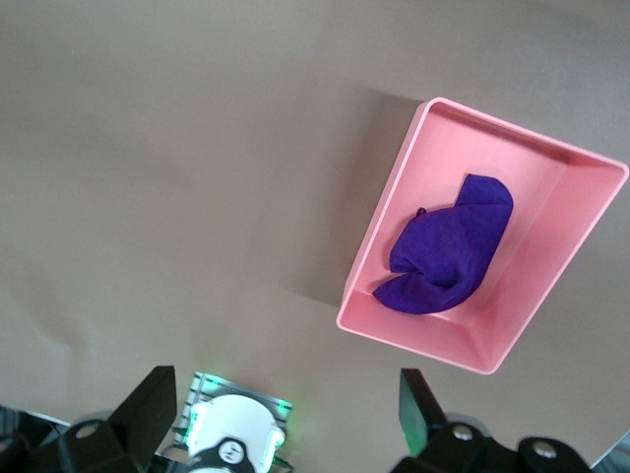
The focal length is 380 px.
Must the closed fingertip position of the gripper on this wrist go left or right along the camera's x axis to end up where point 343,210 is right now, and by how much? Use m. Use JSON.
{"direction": "right", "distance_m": 0.049}

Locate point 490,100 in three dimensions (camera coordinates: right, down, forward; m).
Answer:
(0.226, -0.180, 0.494)

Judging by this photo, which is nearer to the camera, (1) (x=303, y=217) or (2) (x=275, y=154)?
(2) (x=275, y=154)

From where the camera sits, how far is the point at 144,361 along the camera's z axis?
725 mm

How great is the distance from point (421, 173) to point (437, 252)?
0.114 metres

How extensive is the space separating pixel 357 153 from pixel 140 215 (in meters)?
0.355

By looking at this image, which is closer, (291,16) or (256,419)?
(291,16)

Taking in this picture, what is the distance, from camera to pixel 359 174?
1.794 ft

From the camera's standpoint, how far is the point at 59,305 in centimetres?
69.0

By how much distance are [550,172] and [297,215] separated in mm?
361

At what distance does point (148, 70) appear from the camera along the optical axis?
0.515 meters

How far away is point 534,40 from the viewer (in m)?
0.463

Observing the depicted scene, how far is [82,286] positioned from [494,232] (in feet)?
2.250

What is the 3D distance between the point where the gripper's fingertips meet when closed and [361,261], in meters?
0.340

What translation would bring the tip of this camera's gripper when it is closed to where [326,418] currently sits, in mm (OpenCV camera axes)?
(28, 294, 580)

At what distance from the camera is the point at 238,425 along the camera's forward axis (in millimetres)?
676

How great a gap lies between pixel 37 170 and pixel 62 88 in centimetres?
14.1

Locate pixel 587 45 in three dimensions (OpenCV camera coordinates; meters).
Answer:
(0.329, -0.234, 0.460)

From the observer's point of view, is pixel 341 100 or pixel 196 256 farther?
pixel 196 256

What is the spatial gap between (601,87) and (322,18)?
363 mm

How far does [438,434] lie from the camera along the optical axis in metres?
0.108

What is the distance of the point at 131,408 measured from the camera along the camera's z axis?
11.7 centimetres

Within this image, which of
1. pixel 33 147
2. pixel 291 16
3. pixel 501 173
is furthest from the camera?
pixel 33 147

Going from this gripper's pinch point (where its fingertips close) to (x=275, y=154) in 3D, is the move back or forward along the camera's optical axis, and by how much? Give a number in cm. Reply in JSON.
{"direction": "forward", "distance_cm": 38.0}

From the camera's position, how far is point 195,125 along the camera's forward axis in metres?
0.538

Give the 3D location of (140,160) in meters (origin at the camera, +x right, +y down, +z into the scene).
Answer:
(-0.265, -0.116, 0.566)

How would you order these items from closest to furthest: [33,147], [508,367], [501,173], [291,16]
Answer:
[291,16]
[501,173]
[33,147]
[508,367]
